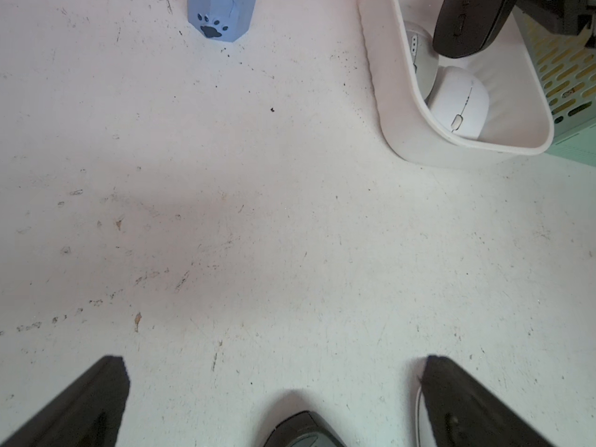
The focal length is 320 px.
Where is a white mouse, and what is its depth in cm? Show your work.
Pixel: (458, 99)
Endpoints: (431, 91), (488, 111)
Span in pixels = sqrt((488 - 431)^2 + (111 - 91)^2) = 60 px
True span: about 6.1 cm
Distance = focal length * true span / span in pixels = 320 * 6.1 / 60 = 32.5 cm
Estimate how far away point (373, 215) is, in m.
0.287
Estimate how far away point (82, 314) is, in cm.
19.9
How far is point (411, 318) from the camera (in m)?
0.264
